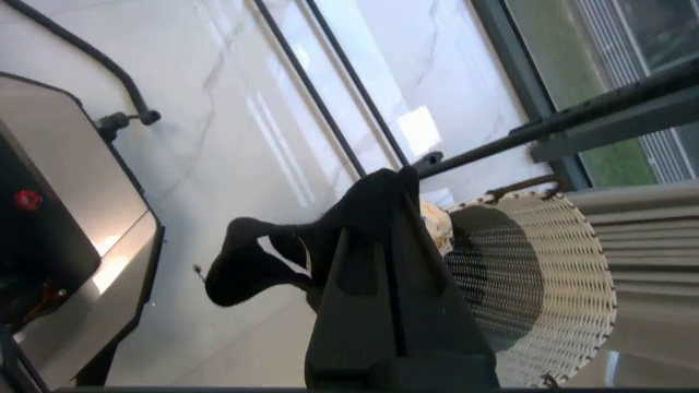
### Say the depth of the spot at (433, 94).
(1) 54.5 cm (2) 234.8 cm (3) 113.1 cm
3

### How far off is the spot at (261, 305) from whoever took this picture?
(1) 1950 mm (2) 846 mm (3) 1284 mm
2

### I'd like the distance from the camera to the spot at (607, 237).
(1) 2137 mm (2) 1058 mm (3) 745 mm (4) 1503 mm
2

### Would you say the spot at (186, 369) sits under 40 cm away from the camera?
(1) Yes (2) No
2

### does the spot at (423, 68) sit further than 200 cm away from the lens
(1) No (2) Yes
1

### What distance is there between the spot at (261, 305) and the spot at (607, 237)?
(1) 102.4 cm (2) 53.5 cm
1

